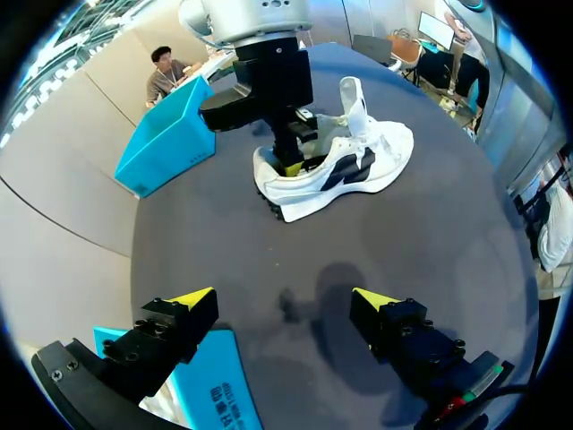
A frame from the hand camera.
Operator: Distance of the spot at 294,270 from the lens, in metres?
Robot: It's 0.278 metres away.
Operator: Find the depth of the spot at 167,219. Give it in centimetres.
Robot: It's about 41.1 centimetres away.
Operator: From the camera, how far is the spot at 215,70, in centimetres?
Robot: Its depth is about 123.1 centimetres.
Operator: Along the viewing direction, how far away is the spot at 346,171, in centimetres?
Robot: Its depth is about 24.4 centimetres.
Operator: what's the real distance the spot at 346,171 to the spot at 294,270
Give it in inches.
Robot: approx 6.4 inches
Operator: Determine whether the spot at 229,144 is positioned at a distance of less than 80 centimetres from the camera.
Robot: yes
